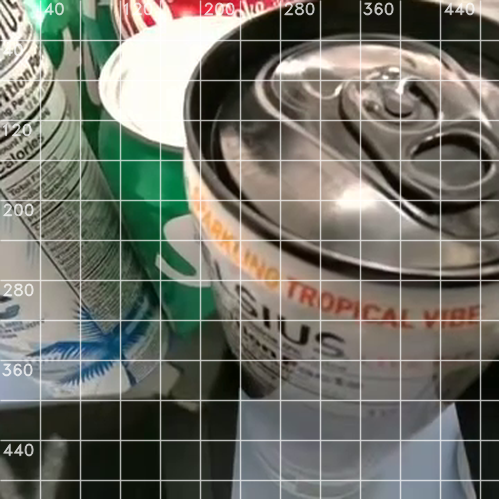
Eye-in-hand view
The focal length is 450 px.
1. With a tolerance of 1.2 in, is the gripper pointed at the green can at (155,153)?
No.
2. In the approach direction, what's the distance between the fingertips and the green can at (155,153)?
0.4 in.
